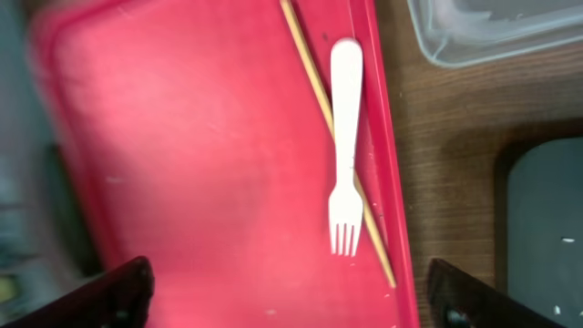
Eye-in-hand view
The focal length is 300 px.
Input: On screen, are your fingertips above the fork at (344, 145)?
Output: no
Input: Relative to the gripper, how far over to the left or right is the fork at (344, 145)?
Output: 4.0 centimeters right
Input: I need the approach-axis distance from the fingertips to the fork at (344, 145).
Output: 13.3 centimeters
